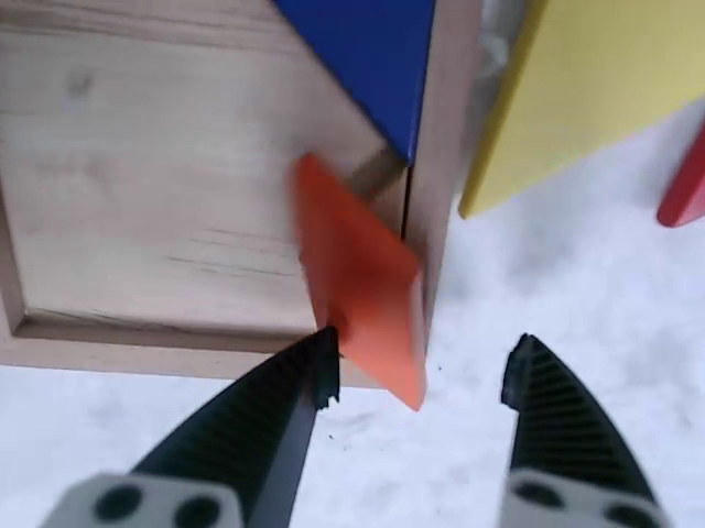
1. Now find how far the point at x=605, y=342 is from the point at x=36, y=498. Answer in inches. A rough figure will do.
8
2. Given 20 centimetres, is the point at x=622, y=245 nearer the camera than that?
yes
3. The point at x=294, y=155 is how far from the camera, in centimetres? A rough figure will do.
12
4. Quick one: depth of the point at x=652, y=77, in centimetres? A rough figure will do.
11
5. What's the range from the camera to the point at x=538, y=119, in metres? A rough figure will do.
0.12
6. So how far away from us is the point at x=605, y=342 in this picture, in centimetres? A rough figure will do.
15
